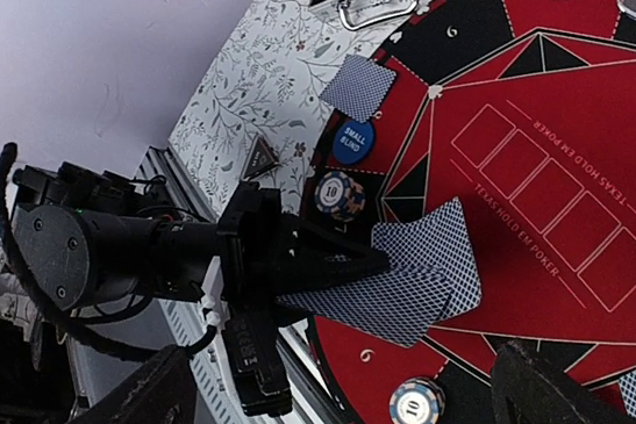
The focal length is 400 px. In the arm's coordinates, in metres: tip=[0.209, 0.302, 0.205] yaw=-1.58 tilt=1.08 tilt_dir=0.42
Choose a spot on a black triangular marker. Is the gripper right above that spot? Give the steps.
Black triangular marker: at (262, 160)
Going straight down, the gripper lands at: (520, 346)
Error right in the picture ≈ -0.259 m
Error up in the picture ≈ 0.230 m
Picture right, in the arm's axes = (cos(yaw), sin(yaw)) = (cos(-1.58), sin(-1.58)) = (-0.009, -1.000)
Picture up, in the arm's axes = (-sin(yaw), cos(yaw)) = (1.000, -0.009)
Move = error right × picture right + error up × picture up = -0.259 × (-0.009, -1.000) + 0.230 × (1.000, -0.009) = (0.232, 0.257) m
Target = tip + move = (0.209, 0.302) + (0.232, 0.257) = (0.441, 0.559) m
Length of the move = √(0.232² + 0.257²) = 0.346 m
Lined up (within 0.02 m)? 0.346 ≥ 0.02, so no
